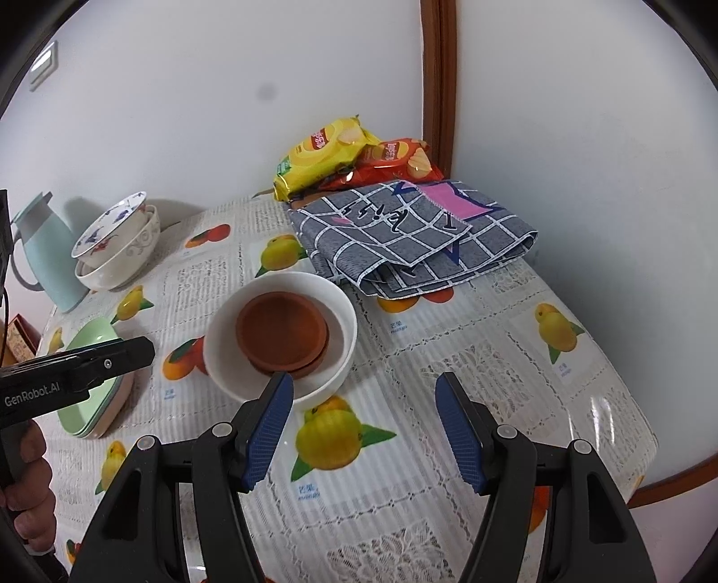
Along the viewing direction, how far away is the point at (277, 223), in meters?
0.405 meters
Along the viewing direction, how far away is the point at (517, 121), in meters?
0.341 meters
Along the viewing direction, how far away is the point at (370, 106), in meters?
0.466 meters
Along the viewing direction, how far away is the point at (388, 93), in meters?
0.454 meters
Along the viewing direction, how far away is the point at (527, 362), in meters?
0.223 meters
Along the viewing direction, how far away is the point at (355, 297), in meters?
0.291 meters
